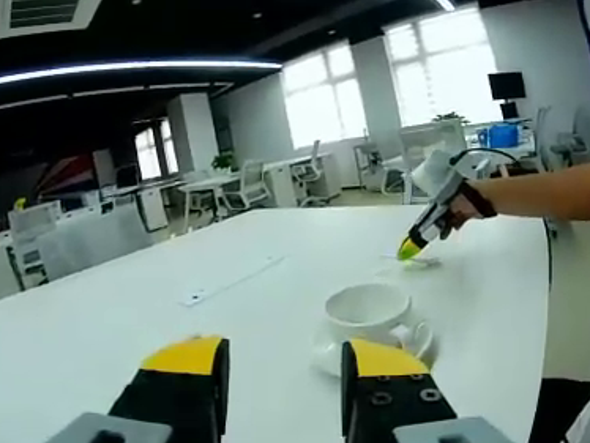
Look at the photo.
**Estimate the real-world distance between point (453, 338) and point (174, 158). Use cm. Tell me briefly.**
A string stretched from point (453, 338) to point (174, 158) would measure 617 cm.

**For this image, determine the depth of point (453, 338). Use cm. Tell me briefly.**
The camera sees point (453, 338) at a depth of 36 cm.

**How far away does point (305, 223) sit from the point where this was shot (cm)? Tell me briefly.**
Point (305, 223) lies at roughly 108 cm from the camera.

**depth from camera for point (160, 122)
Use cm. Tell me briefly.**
Looking through the camera, point (160, 122) is about 573 cm away.

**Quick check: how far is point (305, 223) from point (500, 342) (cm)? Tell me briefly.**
Measured in 3D, the distance from point (305, 223) to point (500, 342) is 80 cm.

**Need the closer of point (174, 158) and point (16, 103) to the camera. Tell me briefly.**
Of point (16, 103) and point (174, 158), the one nearer the lens is point (16, 103).

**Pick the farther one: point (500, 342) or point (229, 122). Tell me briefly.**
Of point (500, 342) and point (229, 122), the more distant from the viewpoint is point (229, 122).

